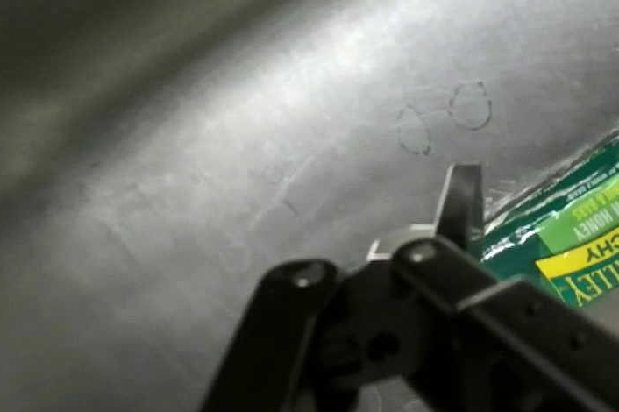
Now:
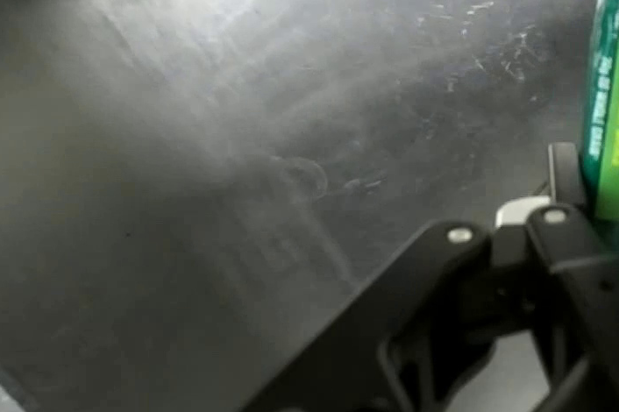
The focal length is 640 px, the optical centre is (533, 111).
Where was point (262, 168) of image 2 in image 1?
hidden
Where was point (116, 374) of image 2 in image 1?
out of view
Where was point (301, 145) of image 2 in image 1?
hidden
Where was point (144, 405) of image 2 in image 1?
out of view
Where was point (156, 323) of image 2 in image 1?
out of view
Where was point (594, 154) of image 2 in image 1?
moved
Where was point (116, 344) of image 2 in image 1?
out of view
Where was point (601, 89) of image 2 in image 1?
moved
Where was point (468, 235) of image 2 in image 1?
on the gripper
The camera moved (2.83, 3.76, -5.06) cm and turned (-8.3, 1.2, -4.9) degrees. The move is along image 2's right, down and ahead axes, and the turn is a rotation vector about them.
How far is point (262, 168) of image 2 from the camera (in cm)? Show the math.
Match in image 1: hidden, so can't triangulate
Depth: about 31.6 cm
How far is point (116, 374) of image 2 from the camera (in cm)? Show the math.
Match in image 1: out of view, so can't triangulate
Depth: about 24.0 cm
